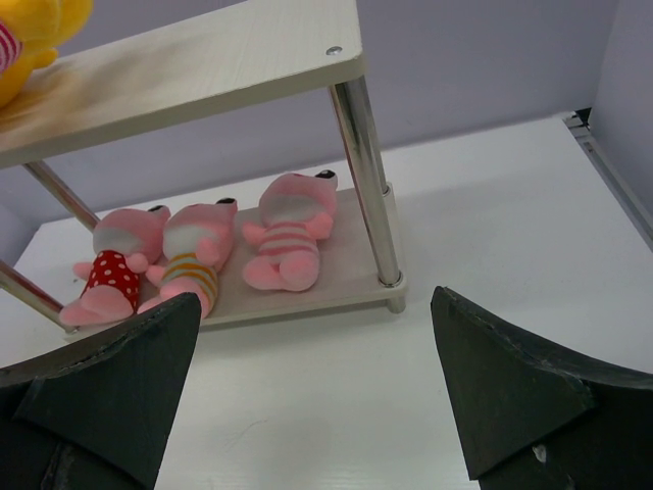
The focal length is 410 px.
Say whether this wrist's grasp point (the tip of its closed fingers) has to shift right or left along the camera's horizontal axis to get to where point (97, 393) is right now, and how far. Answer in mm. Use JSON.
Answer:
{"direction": "left", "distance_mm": 44}

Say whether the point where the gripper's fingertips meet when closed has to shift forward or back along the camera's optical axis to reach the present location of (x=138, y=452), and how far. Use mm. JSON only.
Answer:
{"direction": "back", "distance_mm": 48}

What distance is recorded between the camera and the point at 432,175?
0.687 m

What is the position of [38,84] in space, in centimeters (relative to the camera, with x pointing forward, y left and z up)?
(42.1, 30.6, 17.3)

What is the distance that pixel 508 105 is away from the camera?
70.0 cm

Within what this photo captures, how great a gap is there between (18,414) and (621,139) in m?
0.780

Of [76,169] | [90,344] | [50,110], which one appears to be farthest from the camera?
[76,169]

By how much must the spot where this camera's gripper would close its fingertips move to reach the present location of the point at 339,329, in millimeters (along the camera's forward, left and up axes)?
(391, -20, -90)

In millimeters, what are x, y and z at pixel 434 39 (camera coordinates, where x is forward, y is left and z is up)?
(616, -163, 321)

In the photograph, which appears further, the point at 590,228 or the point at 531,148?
the point at 531,148

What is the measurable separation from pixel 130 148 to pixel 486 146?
0.657 metres

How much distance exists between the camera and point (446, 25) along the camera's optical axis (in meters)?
0.600

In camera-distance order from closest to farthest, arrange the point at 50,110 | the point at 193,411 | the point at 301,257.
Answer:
the point at 50,110, the point at 301,257, the point at 193,411

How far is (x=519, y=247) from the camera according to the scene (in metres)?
0.550

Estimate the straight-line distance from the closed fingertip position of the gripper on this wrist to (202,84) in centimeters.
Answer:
23.5

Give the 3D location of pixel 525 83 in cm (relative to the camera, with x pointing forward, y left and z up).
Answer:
(66.8, -33.1, 27.5)

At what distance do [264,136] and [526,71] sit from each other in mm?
460

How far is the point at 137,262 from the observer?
54.5 cm

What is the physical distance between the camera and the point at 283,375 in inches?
20.38

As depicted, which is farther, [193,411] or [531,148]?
[531,148]

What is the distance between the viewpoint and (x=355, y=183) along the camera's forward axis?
0.372 metres

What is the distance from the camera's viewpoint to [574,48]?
0.625 metres

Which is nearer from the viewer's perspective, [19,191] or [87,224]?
[87,224]

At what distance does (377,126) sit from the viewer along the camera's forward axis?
73.1 centimetres

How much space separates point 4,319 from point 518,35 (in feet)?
3.289

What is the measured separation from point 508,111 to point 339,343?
51.0 cm

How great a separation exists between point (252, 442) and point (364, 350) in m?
0.172
